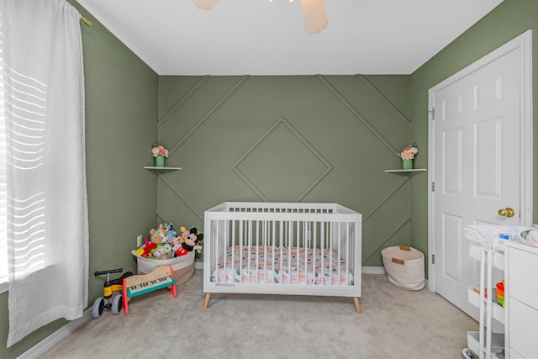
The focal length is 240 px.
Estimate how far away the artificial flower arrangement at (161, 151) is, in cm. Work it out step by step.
Edge pixels: (151, 151), (168, 151)
True size ≈ 20.1 cm
Apparent size = 168 - 151 = 17 px
Depth = focal length · true size / apparent size = 240 · 20.1 / 17 = 283.8 cm
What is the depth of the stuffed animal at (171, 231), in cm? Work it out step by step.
Edge pixels: (165, 223), (173, 239)
True size ≈ 20.1 cm
Apparent size = √((173 - 165)² + (239 - 223)²) = 18 px
Depth = focal length · true size / apparent size = 240 · 20.1 / 18 = 268.0 cm
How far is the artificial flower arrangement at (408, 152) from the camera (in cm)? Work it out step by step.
Edge pixels: (398, 153), (418, 153)
True size ≈ 21.8 cm
Apparent size = 418 - 398 = 20 px
Depth = focal length · true size / apparent size = 240 · 21.8 / 20 = 261.6 cm
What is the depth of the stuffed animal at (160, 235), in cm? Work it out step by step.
Edge pixels: (160, 223), (160, 243)
True size ≈ 21.4 cm
Apparent size = 243 - 223 = 20 px
Depth = focal length · true size / apparent size = 240 · 21.4 / 20 = 256.8 cm
